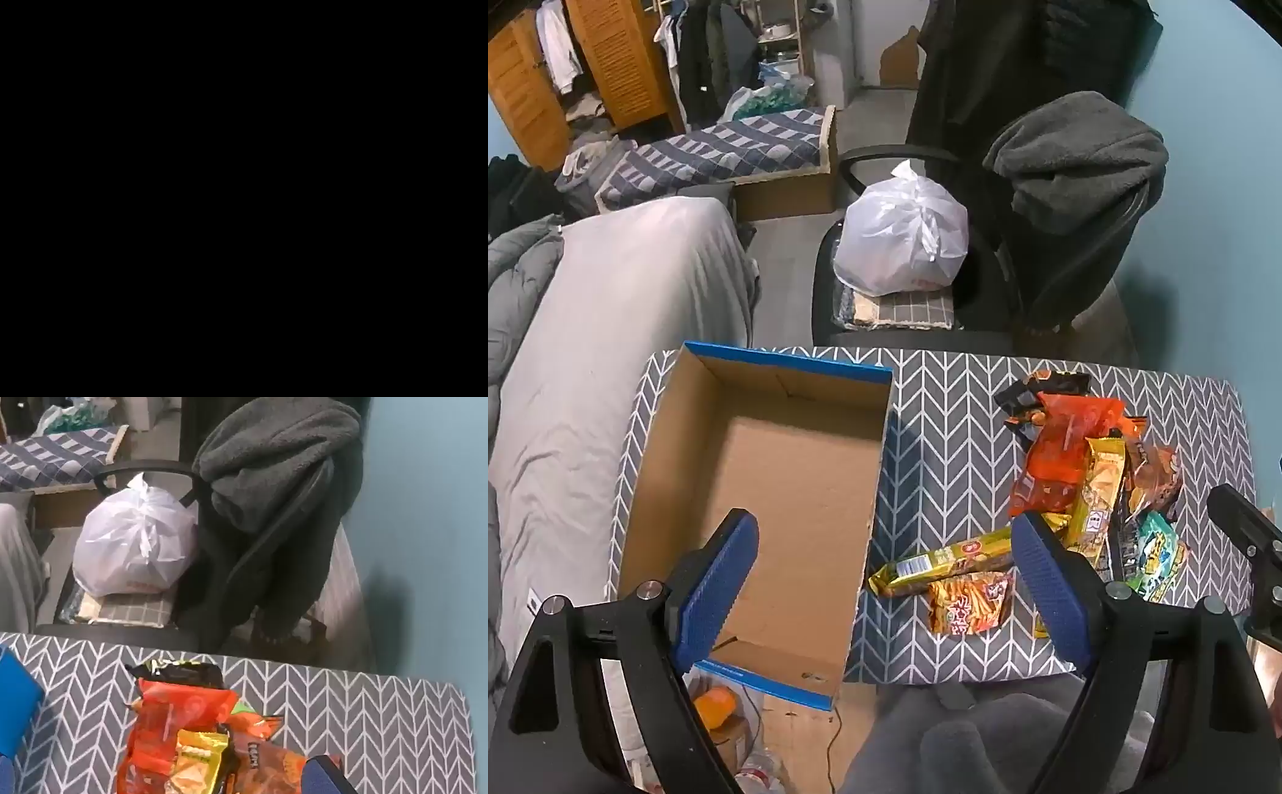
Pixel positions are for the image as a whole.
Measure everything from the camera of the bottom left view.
How much distance separates the camera from pixel column 10, row 456? Close to 143.2 centimeters.
Compute the depth of the orange bag at column 171, row 742 in camera coordinates. 28.7 centimeters.
Camera distance of pixel column 262, row 401? Approximately 59.9 centimeters.
Estimate the camera's range to pixel column 301, row 516. It's roughly 54.2 centimeters from the lens.
Need depth of pixel column 419, row 671 from the camera. Maybe 70.4 centimeters.
Which of these is closer to the viewer: pixel column 223, row 755 or pixel column 22, row 484? Pixel column 223, row 755 is nearer the lens.
How far is the orange bag at column 171, row 742 away from pixel column 419, row 671? 62.5 centimeters
Depth reading at pixel column 3, row 517? Close to 103.1 centimeters.
